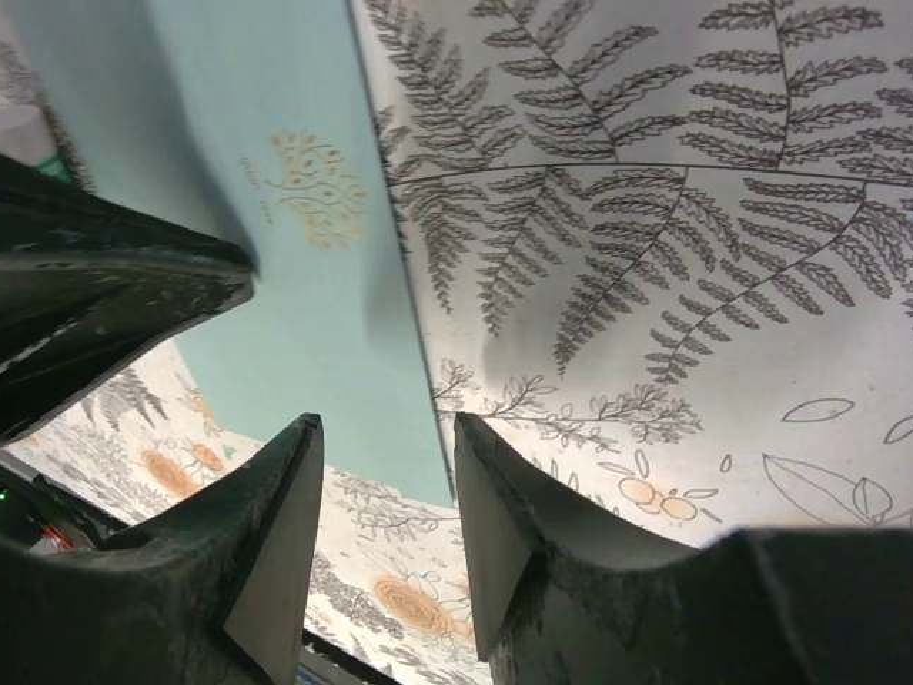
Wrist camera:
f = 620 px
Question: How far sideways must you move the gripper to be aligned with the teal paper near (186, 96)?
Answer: 5.0 centimeters to the left

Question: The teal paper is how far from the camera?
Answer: 15.1 centimeters

